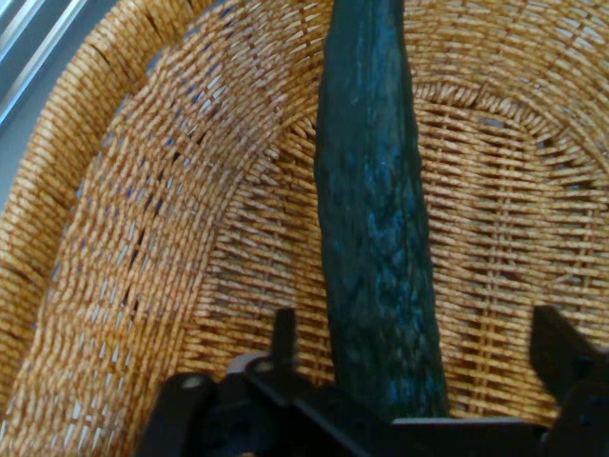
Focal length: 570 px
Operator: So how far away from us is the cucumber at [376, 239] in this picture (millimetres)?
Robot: roughly 172 mm
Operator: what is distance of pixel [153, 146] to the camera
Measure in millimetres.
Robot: roughly 217 mm
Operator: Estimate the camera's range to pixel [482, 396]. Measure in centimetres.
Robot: roughly 21.4 cm
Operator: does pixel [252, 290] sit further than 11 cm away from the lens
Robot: yes
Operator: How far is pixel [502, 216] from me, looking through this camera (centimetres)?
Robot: roughly 23.2 cm
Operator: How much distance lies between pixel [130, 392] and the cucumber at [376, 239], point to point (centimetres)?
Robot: roughly 11.1 cm
